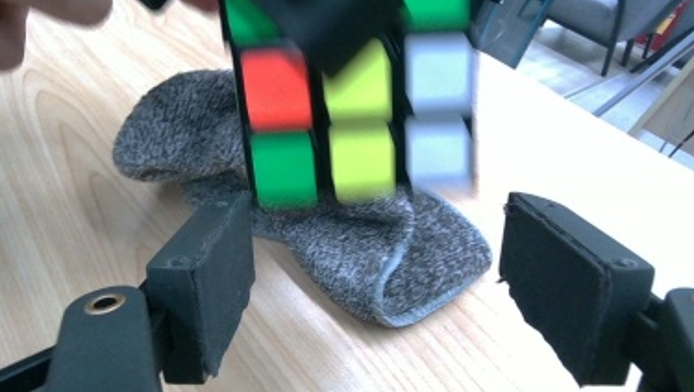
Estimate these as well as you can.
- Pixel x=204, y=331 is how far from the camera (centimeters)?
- 6.9 centimeters
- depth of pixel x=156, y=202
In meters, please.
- 0.213 meters
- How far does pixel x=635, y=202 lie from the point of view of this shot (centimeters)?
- 33.3 centimeters
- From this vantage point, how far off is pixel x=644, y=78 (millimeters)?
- 1463 millimeters
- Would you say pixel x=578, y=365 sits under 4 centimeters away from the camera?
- No
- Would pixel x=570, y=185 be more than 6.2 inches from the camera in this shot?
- Yes
